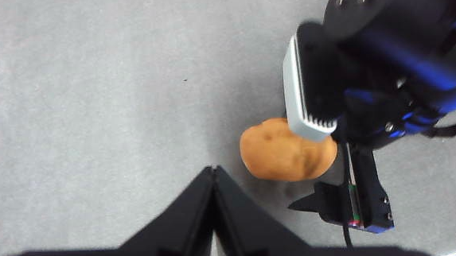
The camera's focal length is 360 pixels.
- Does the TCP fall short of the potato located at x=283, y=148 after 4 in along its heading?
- yes
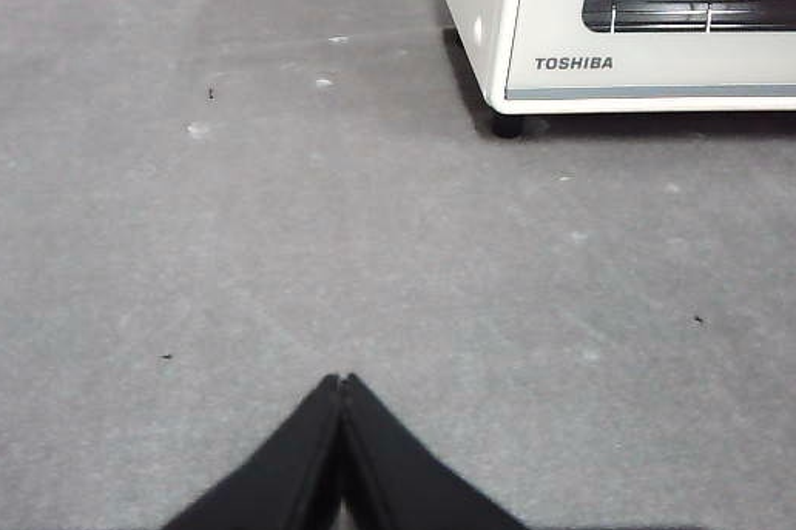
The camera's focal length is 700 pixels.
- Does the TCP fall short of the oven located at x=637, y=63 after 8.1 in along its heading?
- yes
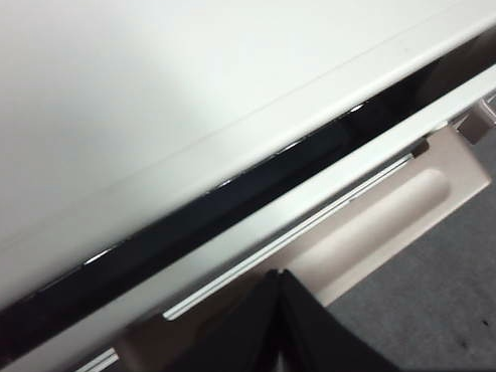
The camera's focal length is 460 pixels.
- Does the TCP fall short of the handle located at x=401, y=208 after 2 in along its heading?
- no
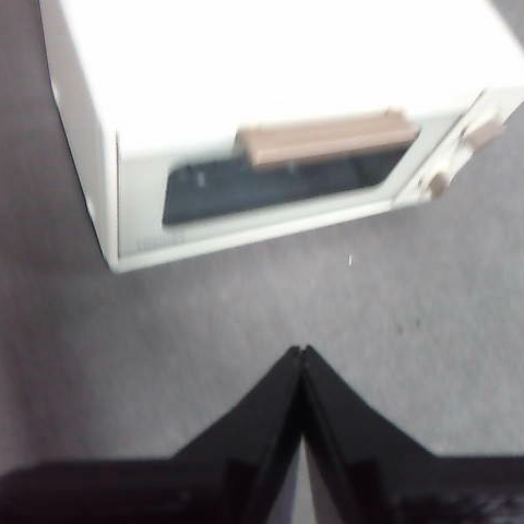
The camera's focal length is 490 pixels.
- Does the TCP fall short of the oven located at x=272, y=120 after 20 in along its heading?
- no
